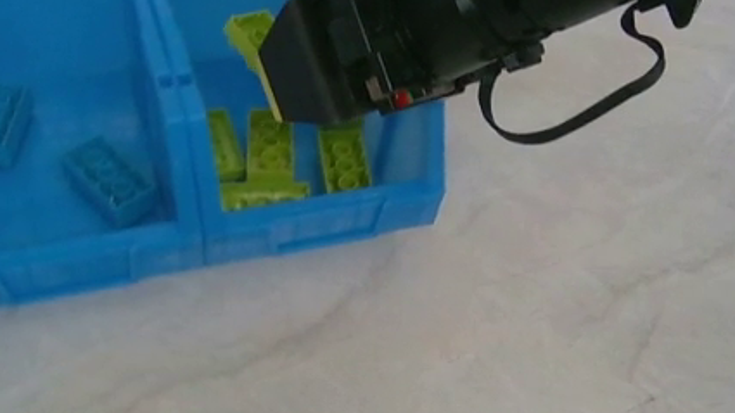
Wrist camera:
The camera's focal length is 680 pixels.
**Question:** What's the actual width across the small blue brick @ (123, 194)?
[A] 4 cm [B] 5 cm
**Answer:** A

**Question:** What distance separates the green brick @ (346, 168) from the camera?
[A] 32 cm [B] 47 cm [C] 70 cm [D] 105 cm
**Answer:** B

